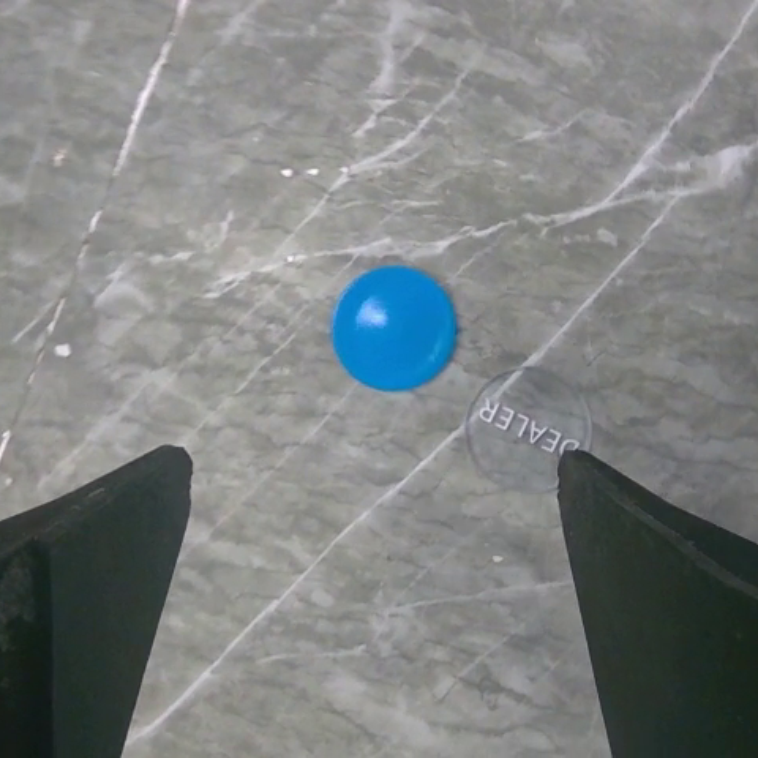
Operator: how far left-right is the blue disc relative to the hand
(Unit: metres) Tell me briefly.
Robot: 0.005 meters to the right, more or less.
Operator: What distance along the pointing axis separates the jaws from the blue disc (metres)? Answer in a sentence.
Robot: I'd say 0.112 meters.
